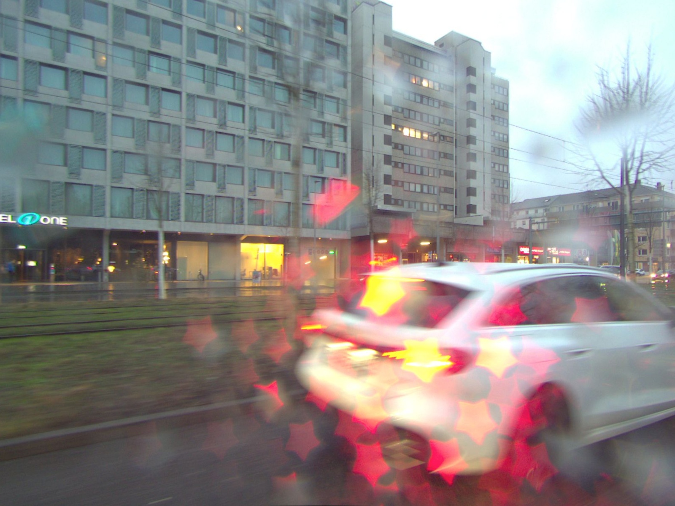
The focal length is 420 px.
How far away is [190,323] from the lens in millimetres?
8092

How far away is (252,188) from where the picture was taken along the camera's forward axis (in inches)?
1544

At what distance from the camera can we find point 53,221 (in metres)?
30.3

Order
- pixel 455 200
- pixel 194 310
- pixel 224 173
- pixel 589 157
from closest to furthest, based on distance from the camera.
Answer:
pixel 194 310
pixel 589 157
pixel 224 173
pixel 455 200

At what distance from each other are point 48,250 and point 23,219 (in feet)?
11.4

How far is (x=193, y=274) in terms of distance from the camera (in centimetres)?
3910

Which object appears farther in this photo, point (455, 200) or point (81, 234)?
point (455, 200)

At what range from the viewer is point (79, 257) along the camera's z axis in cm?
3311

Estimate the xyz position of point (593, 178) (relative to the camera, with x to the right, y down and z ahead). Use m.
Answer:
(7.11, -1.99, 11.87)

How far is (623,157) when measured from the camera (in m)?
11.4

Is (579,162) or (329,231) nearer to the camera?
(579,162)

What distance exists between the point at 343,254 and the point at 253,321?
3750 centimetres

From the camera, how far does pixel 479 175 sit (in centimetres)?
7107

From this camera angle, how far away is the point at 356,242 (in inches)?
2210

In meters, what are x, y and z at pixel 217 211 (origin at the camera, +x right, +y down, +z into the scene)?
(-11.04, -3.62, 37.67)

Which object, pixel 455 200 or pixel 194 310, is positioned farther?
pixel 455 200

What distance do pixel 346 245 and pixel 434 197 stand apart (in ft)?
92.2

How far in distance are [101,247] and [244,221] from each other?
12.2 meters

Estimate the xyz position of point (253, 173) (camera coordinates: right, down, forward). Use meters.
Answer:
(-7.99, -7.24, 39.17)

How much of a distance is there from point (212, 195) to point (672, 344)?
3666 centimetres

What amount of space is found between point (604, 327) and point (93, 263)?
37.7 metres

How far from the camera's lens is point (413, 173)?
6625cm

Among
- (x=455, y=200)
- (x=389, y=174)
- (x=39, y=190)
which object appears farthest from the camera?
(x=455, y=200)
